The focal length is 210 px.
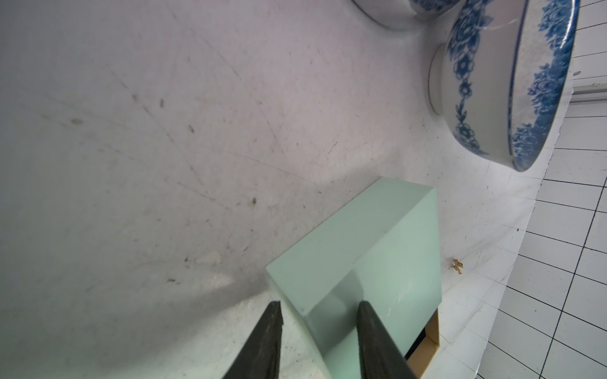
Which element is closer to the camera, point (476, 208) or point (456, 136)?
point (456, 136)

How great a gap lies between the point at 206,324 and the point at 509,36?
175mm

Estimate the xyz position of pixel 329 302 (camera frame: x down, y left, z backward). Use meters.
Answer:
(0.040, -0.008, -0.080)

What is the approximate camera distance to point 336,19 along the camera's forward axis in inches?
3.75

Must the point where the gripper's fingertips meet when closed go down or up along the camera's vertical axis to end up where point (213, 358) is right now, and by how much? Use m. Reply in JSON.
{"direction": "down", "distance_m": 0.022}

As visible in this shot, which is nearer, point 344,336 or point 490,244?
point 344,336

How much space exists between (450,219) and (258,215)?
8.41 inches

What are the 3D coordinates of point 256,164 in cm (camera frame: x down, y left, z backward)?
(-1.0, 2.2, -8.9)

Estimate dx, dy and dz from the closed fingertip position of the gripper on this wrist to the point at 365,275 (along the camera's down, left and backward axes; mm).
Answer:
(-16, -24, 5)

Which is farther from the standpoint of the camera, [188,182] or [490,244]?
[490,244]

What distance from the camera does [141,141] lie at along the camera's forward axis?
0.066 m

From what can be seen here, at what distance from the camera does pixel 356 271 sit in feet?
0.284

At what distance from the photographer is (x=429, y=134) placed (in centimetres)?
16.2

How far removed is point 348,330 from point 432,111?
150 millimetres

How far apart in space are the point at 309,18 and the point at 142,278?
0.113m

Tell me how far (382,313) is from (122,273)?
10.7cm

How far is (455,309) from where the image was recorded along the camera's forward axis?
302mm

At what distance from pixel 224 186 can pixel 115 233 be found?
3.5 cm

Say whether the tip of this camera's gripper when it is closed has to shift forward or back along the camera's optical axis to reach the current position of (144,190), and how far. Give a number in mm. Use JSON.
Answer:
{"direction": "back", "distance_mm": 26}

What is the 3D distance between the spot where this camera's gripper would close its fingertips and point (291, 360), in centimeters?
5.8

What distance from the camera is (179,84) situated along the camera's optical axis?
6.8 centimetres

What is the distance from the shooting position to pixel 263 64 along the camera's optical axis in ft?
0.269

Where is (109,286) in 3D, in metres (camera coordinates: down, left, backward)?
(0.030, 0.065, -0.069)

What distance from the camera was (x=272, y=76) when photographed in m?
0.085

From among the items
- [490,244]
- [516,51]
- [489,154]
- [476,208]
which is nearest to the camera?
[516,51]

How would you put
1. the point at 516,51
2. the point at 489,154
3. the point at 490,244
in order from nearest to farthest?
the point at 516,51
the point at 489,154
the point at 490,244

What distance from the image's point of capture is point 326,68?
98mm
